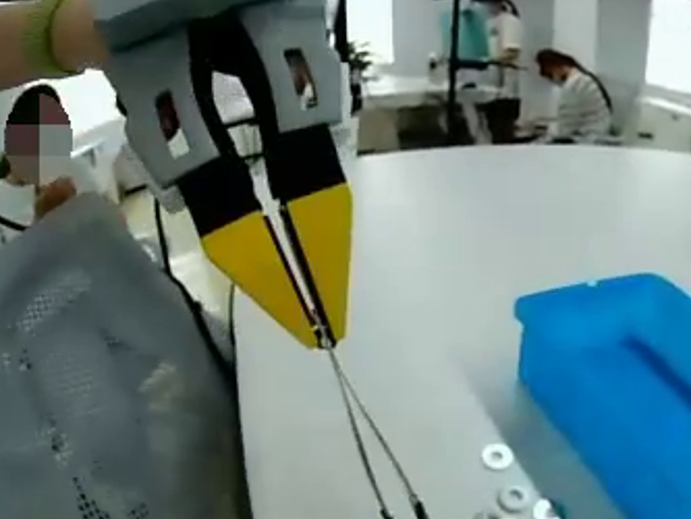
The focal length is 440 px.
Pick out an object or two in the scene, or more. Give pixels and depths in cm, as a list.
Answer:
- washers [515, 507]: 16.3 cm

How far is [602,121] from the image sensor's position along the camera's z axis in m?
1.871

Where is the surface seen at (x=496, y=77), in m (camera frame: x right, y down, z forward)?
(0.672, -0.923, 1.938)

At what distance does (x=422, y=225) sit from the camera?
0.464 m

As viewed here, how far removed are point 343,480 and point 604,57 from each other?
4.213m

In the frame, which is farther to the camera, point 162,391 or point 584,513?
point 162,391

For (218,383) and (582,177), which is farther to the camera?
(582,177)

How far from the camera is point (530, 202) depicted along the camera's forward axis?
0.511 meters

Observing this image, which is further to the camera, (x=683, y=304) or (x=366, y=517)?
(x=683, y=304)

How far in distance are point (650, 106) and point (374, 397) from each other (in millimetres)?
3613

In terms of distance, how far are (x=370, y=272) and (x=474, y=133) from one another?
2132 mm

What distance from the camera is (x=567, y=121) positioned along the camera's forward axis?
1.933 metres

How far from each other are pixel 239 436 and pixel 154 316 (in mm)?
91

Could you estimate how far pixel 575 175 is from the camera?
626 millimetres

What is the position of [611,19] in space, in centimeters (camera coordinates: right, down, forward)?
(212.4, -233.9, 300.9)

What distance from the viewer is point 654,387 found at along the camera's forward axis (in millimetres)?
210

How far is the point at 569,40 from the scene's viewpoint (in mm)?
3404

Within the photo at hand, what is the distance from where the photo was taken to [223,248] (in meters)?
0.126
